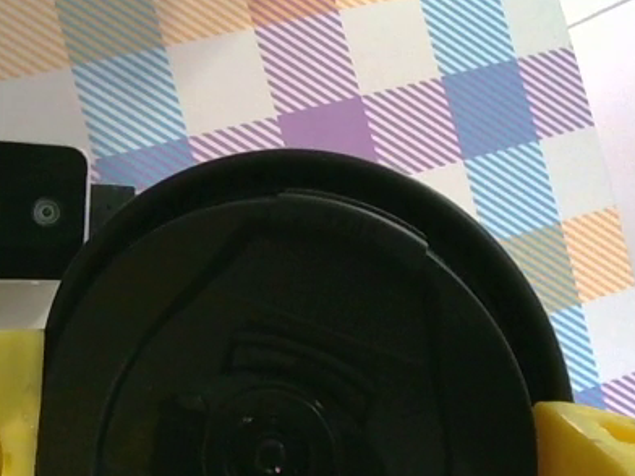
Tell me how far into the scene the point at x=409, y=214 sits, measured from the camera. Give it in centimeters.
9.3
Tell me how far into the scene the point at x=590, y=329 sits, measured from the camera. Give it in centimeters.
70.5
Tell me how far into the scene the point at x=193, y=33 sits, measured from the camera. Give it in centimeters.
58.2
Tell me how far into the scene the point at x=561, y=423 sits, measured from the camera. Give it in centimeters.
8.8
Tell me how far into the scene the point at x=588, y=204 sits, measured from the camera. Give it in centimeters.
70.2
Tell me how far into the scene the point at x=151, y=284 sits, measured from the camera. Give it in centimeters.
8.8
